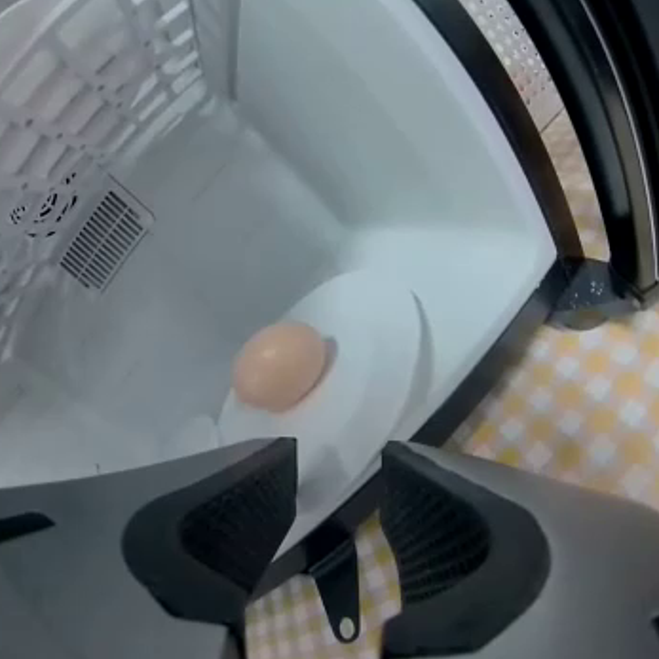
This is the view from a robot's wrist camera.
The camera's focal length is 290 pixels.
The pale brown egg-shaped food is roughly 4.2 centimeters across.
